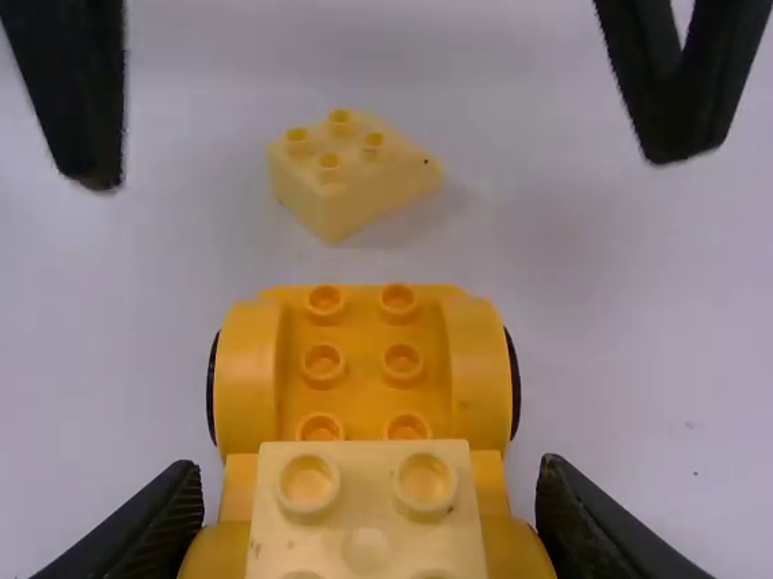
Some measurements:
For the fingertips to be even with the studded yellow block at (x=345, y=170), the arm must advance 8.5 cm.
